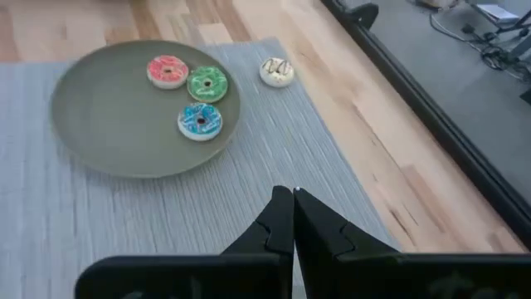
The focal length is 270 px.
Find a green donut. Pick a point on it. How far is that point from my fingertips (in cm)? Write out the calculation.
Where the fingertips would meet: pixel (292, 196), depth ≈ 10.9 cm
Green donut: pixel (207, 83), depth ≈ 33.4 cm
Forward = object depth - fingertip depth = 33.4 - 10.9 = 22.5 cm
Right of the fingertips ≈ -8.4 cm
Down from the fingertips ≈ -10.2 cm
Total distance = sqrt(forward^2 + right^2 + down^2) = sqrt(22.5^2 + (-8.4)^2 + (-10.2)^2) = 26.1 cm
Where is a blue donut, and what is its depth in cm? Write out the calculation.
Pixel: (200, 121)
Edge pixels: (177, 122), (221, 122)
Apparent span = 221 - 177 = 44 px
Real span ≈ 4.8 cm
Depth = focal length * real span / apparent span = 270 * 4.8 / 44 = 29.5 cm
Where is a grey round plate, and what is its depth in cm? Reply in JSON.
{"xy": [114, 115], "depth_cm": 30.1}
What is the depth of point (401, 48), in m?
2.240
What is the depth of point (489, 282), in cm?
3.6
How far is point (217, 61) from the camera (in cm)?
34.8
